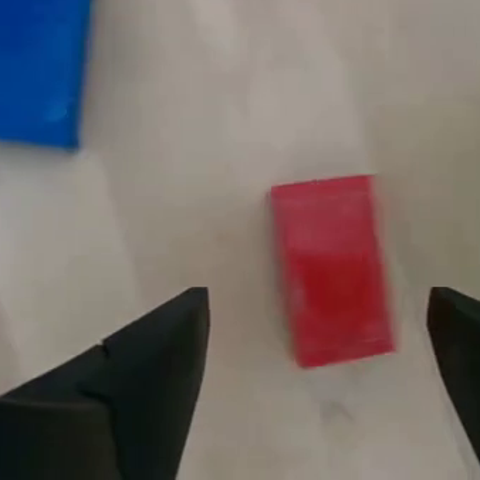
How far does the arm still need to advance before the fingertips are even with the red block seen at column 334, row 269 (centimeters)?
4.2 centimeters
